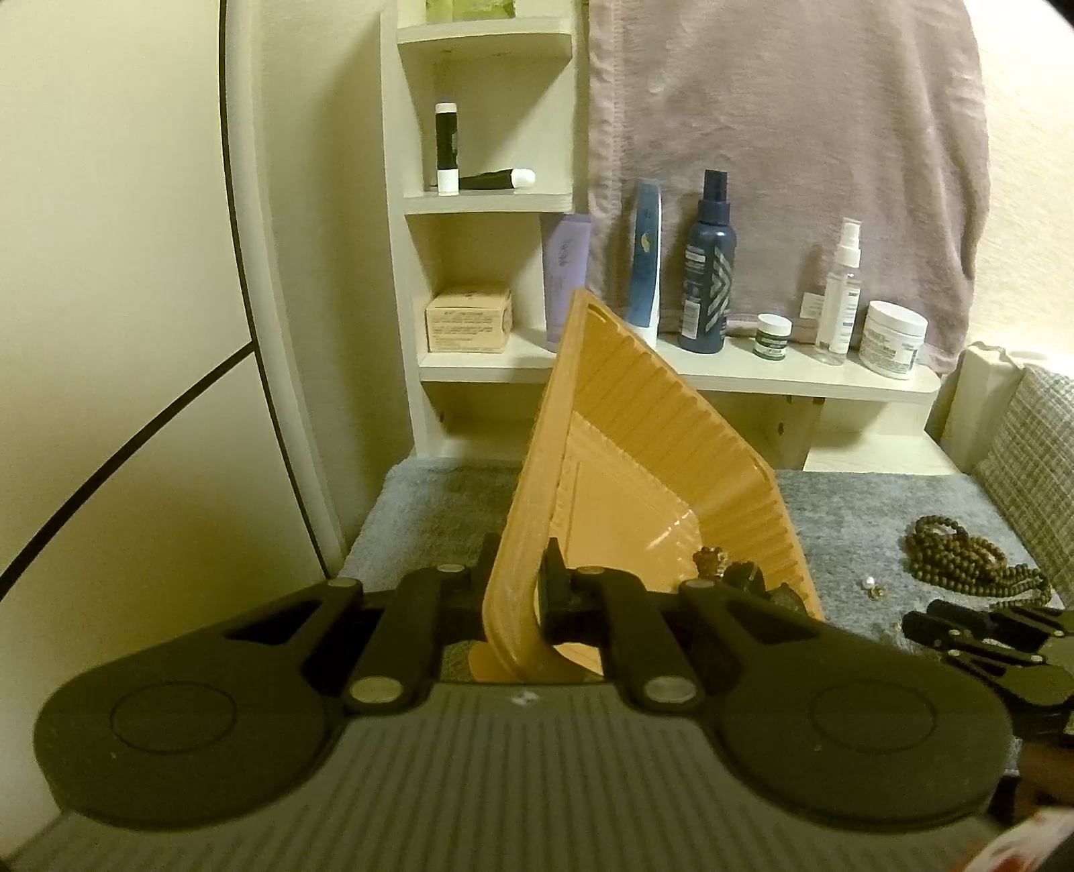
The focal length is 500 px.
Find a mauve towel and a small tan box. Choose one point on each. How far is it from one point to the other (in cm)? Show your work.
Mauve towel: pixel (833, 110), depth ≈ 30.9 cm
Small tan box: pixel (464, 319), depth ≈ 39.2 cm
Difference in the image plane ≈ 37.2 cm
Depth difference = 39.2 - 30.9 = 8.3 cm
Straight-line distance = √(difference in the image plane² + depth difference²) = √(37.2² + 8.3²) = 38.1 cm
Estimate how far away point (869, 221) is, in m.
0.35
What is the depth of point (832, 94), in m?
0.30
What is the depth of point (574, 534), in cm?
24.4
